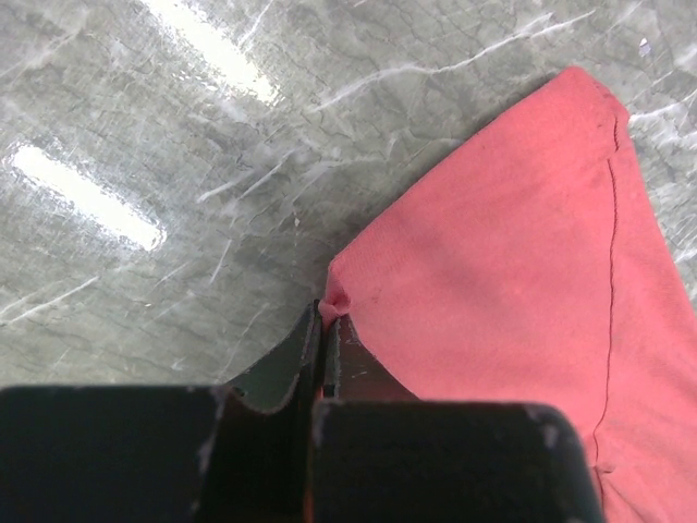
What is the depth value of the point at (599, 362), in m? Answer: 0.239 metres from the camera.
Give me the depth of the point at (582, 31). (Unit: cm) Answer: It's 18.4 centimetres away.
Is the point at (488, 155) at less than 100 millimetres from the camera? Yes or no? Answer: no
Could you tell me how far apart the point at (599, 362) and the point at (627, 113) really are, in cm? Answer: Best guess: 13.3 centimetres.
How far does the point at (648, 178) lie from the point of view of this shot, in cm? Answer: Estimated at 21.8 centimetres.
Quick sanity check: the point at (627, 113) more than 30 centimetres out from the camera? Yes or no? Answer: no
